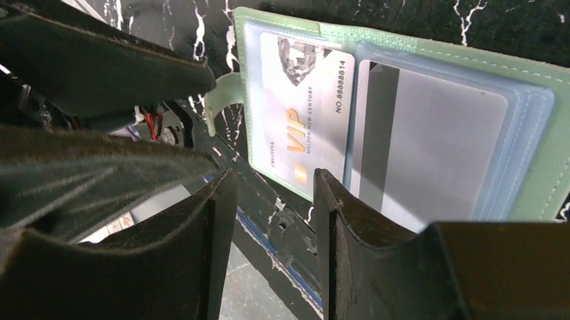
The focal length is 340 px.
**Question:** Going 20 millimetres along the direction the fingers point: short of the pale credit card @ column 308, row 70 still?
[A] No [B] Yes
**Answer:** B

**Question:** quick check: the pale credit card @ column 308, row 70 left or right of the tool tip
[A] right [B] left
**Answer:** A

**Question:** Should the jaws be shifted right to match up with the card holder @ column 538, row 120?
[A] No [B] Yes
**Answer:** B

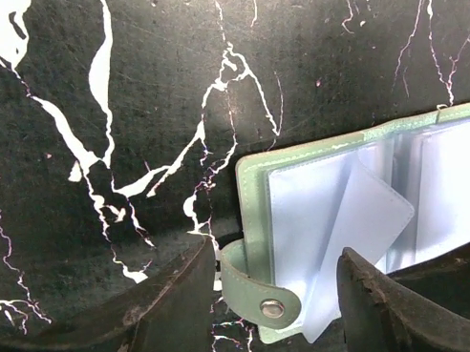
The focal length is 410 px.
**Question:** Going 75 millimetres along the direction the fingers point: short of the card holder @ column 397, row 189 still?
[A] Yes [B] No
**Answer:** B

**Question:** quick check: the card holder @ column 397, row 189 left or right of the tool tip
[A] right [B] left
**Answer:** A

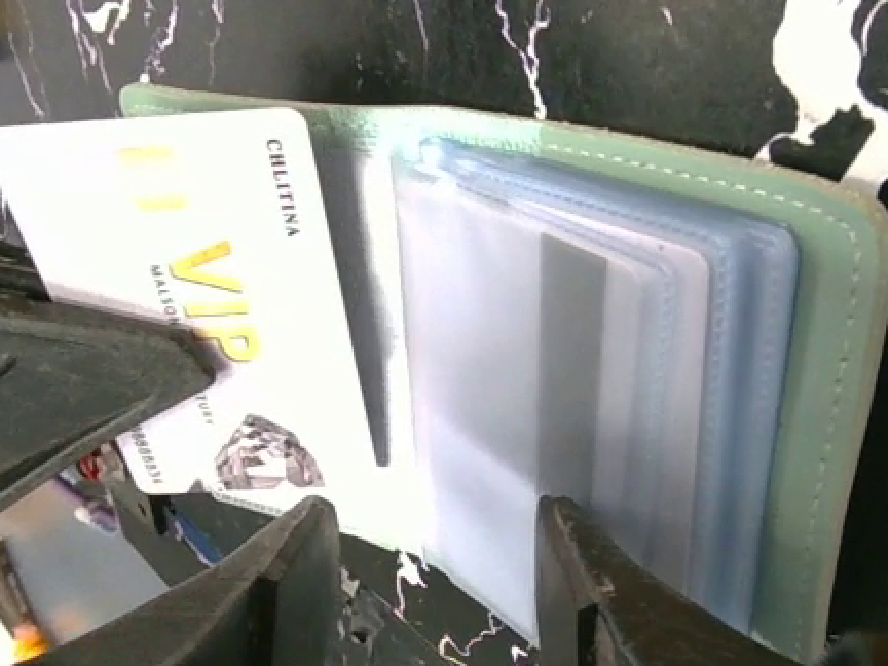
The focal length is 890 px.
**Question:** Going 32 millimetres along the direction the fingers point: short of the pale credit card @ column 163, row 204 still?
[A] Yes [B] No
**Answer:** A

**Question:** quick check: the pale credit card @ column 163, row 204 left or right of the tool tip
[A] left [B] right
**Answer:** A

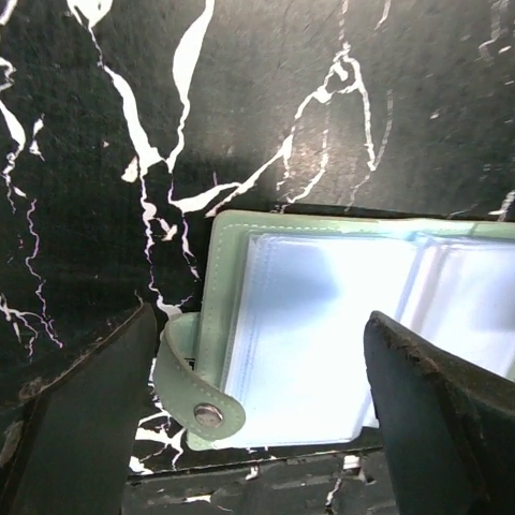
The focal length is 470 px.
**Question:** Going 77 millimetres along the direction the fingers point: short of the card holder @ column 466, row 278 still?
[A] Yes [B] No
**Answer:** B

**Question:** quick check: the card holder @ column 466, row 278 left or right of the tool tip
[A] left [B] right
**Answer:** B

